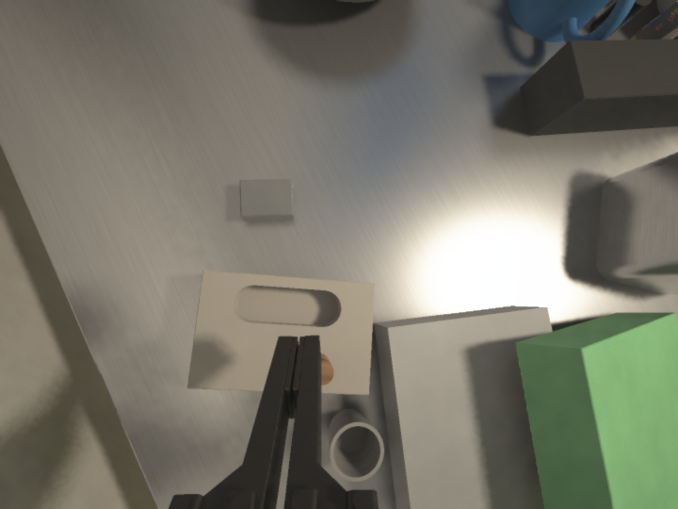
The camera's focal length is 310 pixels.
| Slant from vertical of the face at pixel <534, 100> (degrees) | 0 |
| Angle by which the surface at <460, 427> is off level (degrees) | 0 |
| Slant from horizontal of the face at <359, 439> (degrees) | 1 |
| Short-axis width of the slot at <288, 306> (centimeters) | 2 |
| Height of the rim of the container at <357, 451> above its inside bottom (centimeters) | 3 |
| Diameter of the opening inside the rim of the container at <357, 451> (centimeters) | 3 |
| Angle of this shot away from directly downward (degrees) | 11 |
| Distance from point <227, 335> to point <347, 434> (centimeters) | 11 |
